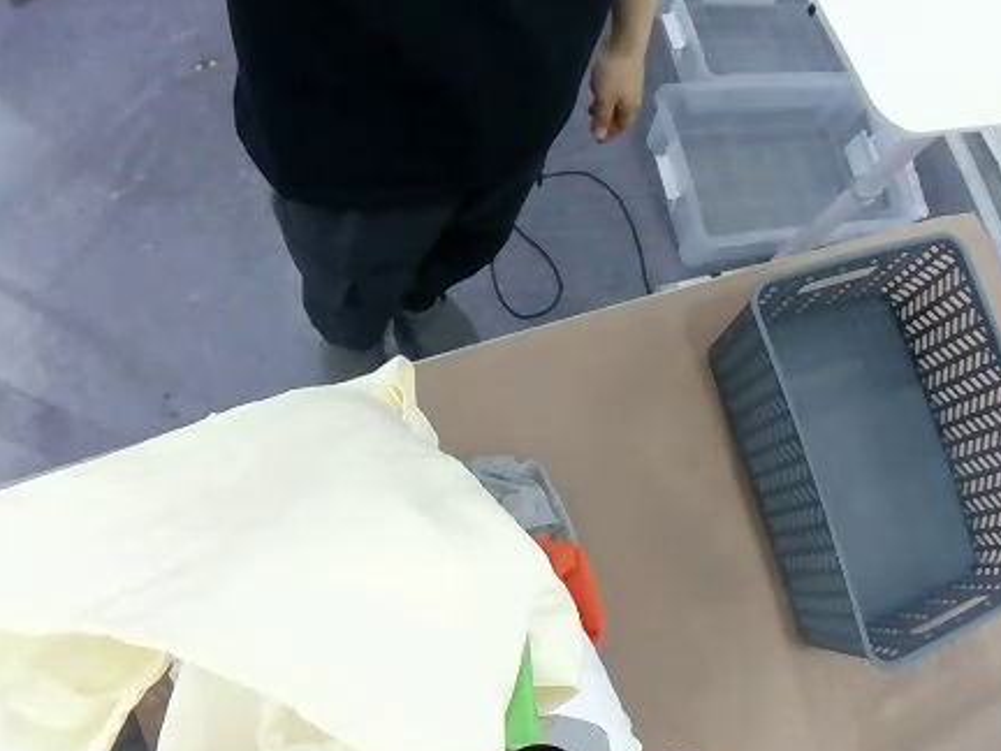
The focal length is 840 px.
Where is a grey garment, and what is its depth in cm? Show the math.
Location: (548, 511)
Edges: (493, 457), (575, 539)
Span in pixels = sqrt((575 - 493)^2 + (539 - 457)^2) = 116 px
Physical span: about 9.3 cm
Distance from the camera = focal length * physical span / span in pixels = 840 * 9.3 / 116 = 67.3 cm
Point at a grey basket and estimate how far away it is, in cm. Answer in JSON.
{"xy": [860, 372], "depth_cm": 70.5}
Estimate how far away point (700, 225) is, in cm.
153.0
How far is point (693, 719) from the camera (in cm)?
63.3
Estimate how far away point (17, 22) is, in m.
1.68
